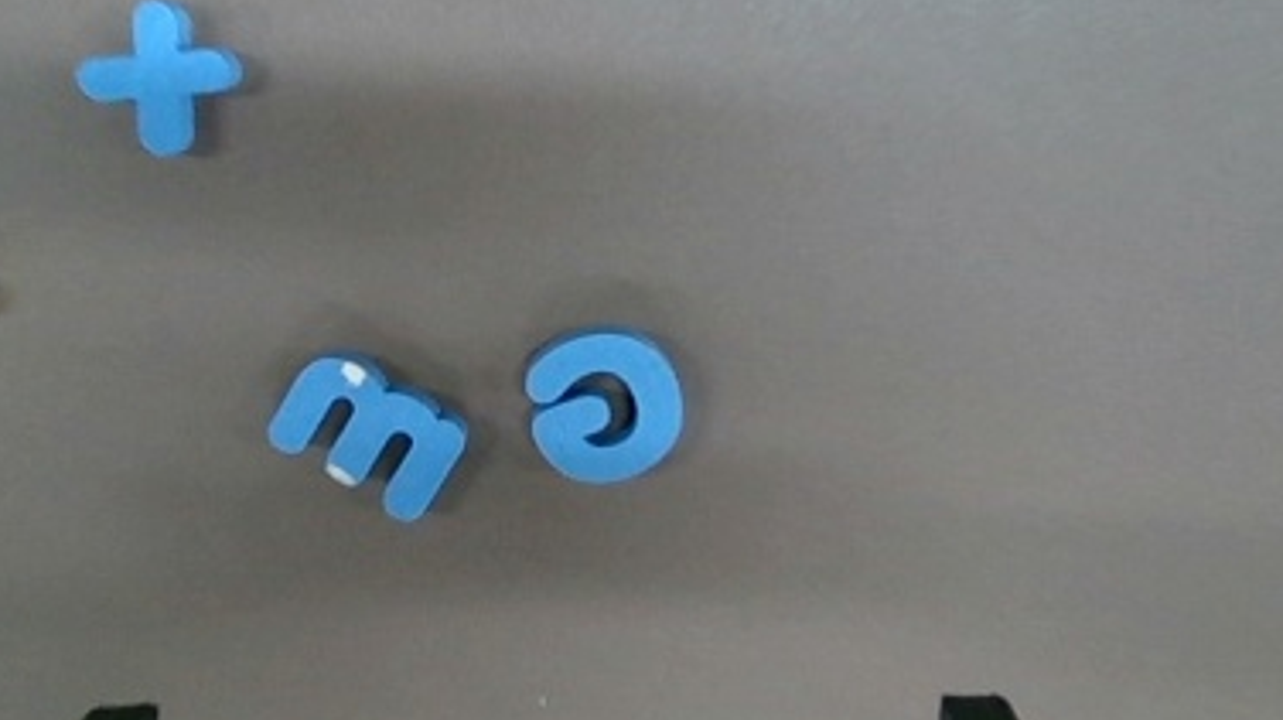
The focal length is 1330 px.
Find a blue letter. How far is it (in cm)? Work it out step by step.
Position in the image: (339, 380)
Opposite edges: (294, 386), (447, 476)
Apparent size = √((447 − 294)² + (476 − 386)²) = 178 px
Real size ≈ 3.6 cm
Distance = focal length × real size ÷ apparent size = 1330 × 3.6 ÷ 178 = 26.9 cm
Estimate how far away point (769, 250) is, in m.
0.270
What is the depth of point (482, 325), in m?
0.272
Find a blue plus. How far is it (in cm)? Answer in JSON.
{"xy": [165, 73], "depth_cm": 25.7}
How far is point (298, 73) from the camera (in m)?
0.263
